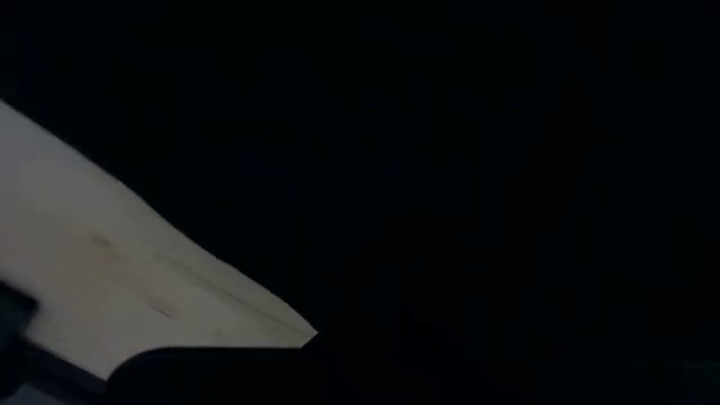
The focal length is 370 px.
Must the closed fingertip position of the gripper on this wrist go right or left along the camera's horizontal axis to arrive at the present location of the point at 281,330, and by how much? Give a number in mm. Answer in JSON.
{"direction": "left", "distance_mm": 37}

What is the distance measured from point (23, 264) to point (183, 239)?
5.5 cm

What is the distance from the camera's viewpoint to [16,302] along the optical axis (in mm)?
120

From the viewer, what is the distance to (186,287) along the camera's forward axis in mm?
117

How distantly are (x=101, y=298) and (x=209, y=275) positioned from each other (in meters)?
0.04

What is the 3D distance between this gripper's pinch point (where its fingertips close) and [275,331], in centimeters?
4.9

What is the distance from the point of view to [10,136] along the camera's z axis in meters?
0.10

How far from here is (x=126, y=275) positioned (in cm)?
11.6

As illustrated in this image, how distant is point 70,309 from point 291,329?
7.5 cm

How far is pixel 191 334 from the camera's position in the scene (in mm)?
124

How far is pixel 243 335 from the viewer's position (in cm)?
12.4

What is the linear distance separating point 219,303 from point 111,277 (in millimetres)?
35

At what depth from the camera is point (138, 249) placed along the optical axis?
11.2cm

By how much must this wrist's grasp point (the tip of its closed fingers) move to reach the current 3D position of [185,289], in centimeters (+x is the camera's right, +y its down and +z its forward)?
(-6.8, 0.9, 0.8)

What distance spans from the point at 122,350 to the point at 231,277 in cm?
5.3

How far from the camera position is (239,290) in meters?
0.12

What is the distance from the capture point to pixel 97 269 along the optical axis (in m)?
0.12

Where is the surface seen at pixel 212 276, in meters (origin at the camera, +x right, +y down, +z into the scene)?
(-0.048, 0.023, 0.116)

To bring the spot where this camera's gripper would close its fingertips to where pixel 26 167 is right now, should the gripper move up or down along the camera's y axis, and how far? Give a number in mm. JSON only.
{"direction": "up", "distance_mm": 29}

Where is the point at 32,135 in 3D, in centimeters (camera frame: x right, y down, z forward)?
(-9.1, -1.9, 10.0)

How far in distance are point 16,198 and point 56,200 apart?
12mm

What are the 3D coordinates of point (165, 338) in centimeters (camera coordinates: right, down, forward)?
(-6.8, 4.6, 12.5)
